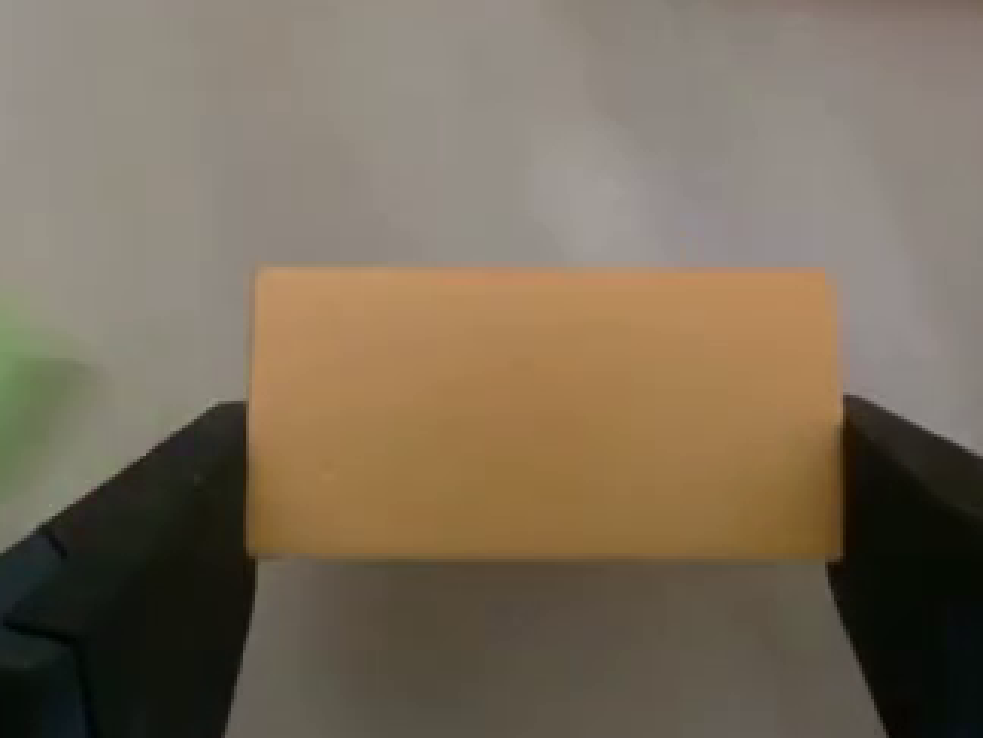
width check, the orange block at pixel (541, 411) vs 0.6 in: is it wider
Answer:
Yep.
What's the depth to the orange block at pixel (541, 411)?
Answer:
Approximately 0.095 m.
